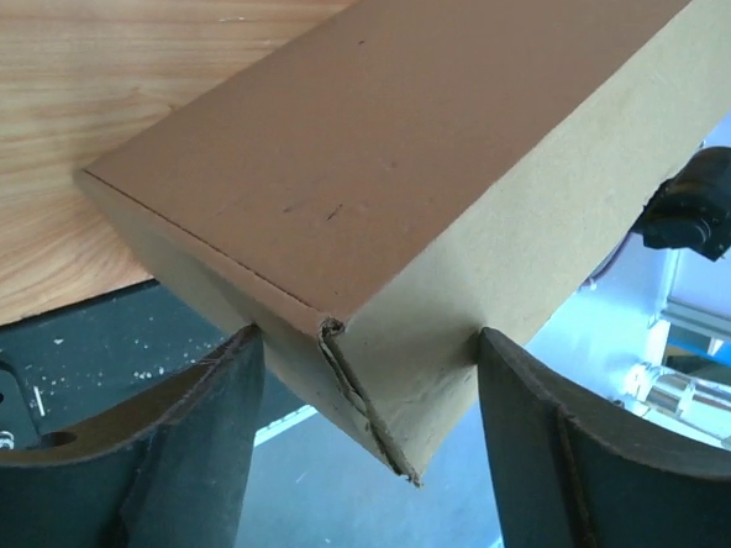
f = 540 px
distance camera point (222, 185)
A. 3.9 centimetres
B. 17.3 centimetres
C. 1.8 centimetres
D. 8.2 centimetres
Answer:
B. 17.3 centimetres
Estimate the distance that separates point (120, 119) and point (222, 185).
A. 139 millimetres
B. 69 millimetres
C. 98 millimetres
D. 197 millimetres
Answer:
C. 98 millimetres
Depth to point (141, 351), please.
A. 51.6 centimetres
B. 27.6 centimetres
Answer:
B. 27.6 centimetres
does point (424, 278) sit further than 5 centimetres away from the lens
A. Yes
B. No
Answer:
A. Yes
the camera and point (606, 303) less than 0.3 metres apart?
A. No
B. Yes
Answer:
A. No
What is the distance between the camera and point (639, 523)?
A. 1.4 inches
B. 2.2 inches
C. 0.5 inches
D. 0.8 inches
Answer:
B. 2.2 inches
